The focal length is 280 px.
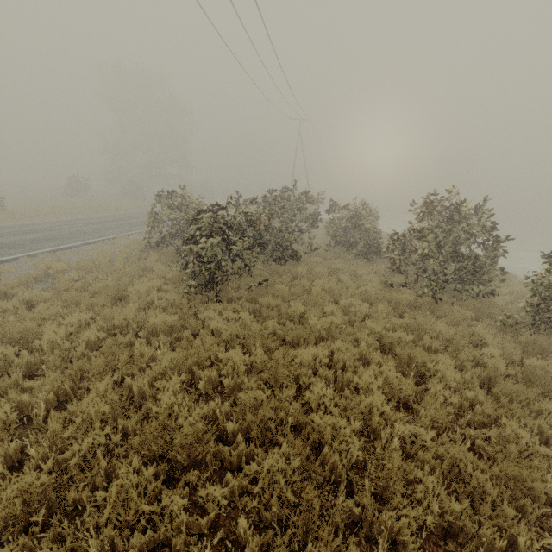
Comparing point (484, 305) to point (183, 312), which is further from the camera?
point (484, 305)

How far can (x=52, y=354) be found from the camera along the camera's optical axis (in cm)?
533

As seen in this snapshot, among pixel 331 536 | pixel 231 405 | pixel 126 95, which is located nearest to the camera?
pixel 331 536

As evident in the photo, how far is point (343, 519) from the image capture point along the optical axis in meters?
3.17

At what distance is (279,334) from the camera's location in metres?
6.80

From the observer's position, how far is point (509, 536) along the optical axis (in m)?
2.98

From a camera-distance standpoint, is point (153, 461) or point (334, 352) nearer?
point (153, 461)

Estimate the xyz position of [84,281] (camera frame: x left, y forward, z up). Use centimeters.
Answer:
(578, 835, -17)

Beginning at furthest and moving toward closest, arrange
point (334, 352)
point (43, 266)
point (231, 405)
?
point (43, 266) → point (334, 352) → point (231, 405)

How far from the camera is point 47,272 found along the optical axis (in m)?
9.65

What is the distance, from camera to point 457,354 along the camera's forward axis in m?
6.37

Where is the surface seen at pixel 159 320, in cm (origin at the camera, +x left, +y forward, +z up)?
(262, 623, -100)

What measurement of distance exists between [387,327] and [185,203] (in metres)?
9.62

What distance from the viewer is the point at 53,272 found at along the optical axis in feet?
30.5

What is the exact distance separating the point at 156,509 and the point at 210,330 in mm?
4095

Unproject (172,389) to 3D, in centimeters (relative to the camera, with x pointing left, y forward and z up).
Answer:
(166, 445, -183)

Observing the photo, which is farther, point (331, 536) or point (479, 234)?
point (479, 234)

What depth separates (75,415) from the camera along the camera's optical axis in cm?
380

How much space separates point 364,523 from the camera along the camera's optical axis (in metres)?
3.11

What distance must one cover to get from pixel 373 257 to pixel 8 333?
45.4ft
